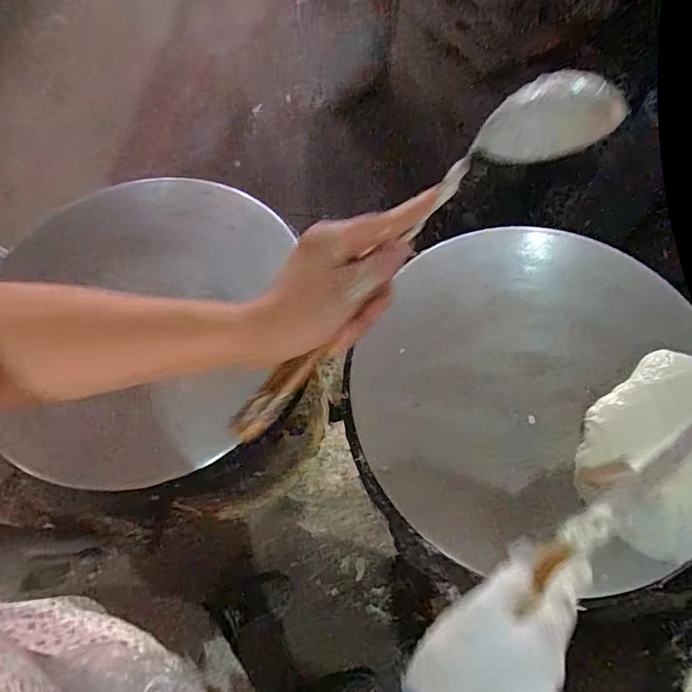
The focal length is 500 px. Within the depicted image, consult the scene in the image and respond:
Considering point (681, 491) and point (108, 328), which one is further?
point (681, 491)

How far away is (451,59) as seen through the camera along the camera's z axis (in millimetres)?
1900

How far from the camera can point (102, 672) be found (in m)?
0.301

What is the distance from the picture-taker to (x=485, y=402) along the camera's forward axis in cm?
49.4

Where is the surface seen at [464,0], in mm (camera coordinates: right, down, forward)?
(418, -1218, 1748)

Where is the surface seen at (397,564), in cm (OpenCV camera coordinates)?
(12.9, 54.5, 123.7)

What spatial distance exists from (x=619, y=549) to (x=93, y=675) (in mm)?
415

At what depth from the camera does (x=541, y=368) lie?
505 mm

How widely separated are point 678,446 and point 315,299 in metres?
0.372

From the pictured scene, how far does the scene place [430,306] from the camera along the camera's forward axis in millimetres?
539

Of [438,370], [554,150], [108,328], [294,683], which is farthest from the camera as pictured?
[294,683]

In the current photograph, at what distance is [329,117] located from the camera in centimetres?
224.9

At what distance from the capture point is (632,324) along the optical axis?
52.2 centimetres

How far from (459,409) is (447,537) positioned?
120mm

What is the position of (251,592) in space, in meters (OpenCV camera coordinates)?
(-0.236, 0.615, 1.236)

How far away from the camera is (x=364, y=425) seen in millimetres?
493

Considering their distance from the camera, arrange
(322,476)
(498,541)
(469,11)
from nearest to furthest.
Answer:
(498,541)
(322,476)
(469,11)

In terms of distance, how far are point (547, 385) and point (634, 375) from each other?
0.084m

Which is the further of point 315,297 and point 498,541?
point 498,541

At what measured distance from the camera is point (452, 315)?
534 millimetres

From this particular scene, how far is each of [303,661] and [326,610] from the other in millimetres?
118

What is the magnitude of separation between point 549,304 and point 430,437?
0.201 metres
